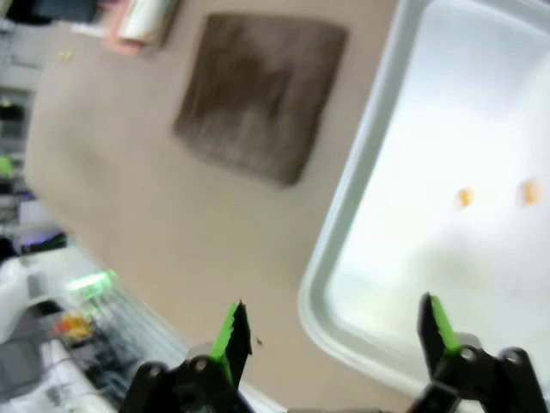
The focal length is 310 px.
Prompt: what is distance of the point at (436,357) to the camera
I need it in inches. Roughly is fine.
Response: about 4 inches

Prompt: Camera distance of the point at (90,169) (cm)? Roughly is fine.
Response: about 44 centimeters

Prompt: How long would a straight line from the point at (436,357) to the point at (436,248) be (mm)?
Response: about 156 millimeters

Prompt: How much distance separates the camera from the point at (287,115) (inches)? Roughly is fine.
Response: about 11 inches

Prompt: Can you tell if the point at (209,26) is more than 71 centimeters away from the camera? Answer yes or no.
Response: no

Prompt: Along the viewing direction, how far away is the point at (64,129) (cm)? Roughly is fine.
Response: about 49 centimeters

